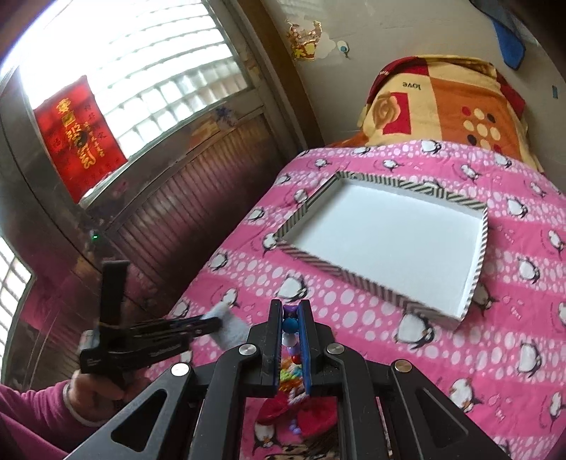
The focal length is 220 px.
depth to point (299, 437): 18.4 cm
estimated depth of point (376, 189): 41.7 cm
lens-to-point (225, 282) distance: 40.6 cm
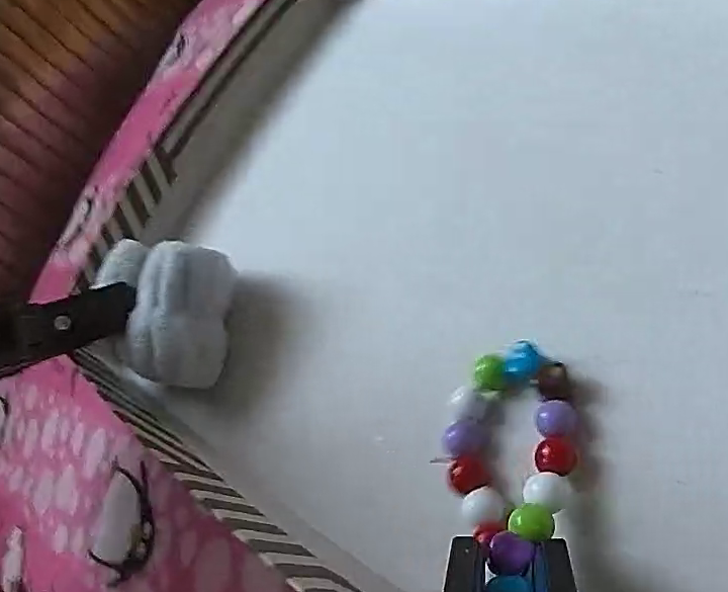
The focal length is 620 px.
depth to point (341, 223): 22.2 cm
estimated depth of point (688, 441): 11.6 cm
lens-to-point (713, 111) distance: 15.2 cm
